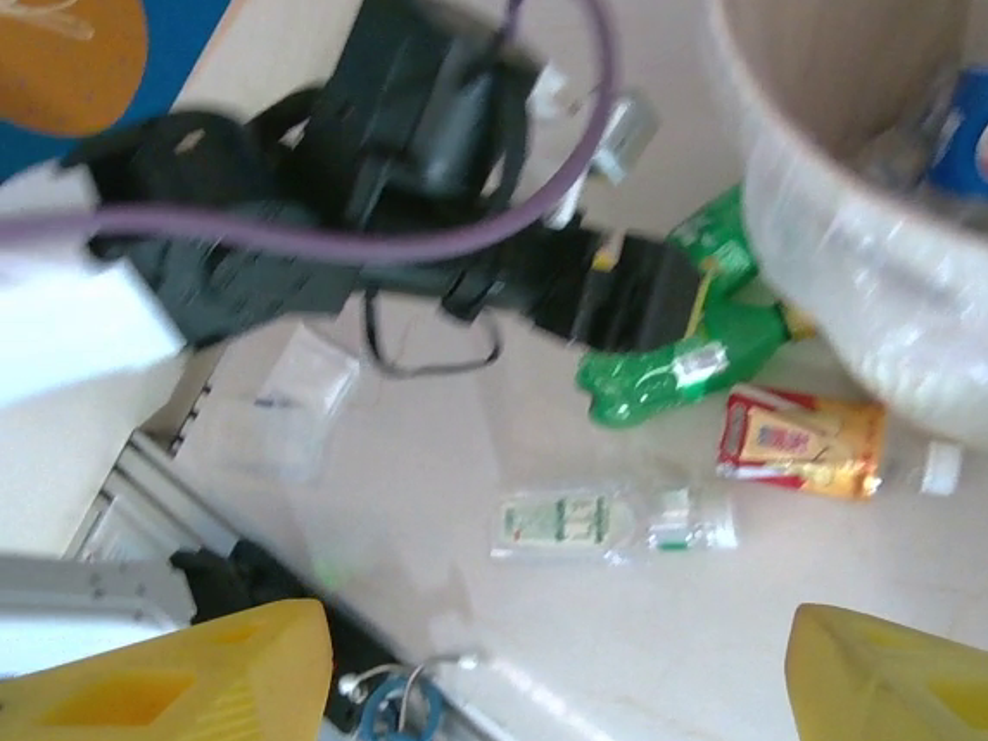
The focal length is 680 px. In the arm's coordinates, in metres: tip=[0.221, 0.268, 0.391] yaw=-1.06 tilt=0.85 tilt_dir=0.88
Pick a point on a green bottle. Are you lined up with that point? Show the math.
Green bottle: at (631, 386)
Where the gripper would land, going straight down: (784, 617)
Offset right in the image ~ -0.080 m
Offset up in the image ~ 0.144 m
Image right, in the arm's axes = (cos(yaw), sin(yaw)) = (cos(-1.06), sin(-1.06)) = (0.489, -0.872)
Image up, in the arm's axes = (-sin(yaw), cos(yaw)) = (0.872, 0.489)
Move = offset right * image right + offset up * image up = -0.080 * (0.489, -0.872) + 0.144 * (0.872, 0.489) = (0.086, 0.140) m
Goal = tip + move = (0.221, 0.268) + (0.086, 0.140) = (0.307, 0.408) m
Distance to move = sqrt(0.086**2 + 0.140**2) = 0.164 m
Lined up (within 0.02 m)? 0.164 >= 0.02, so no
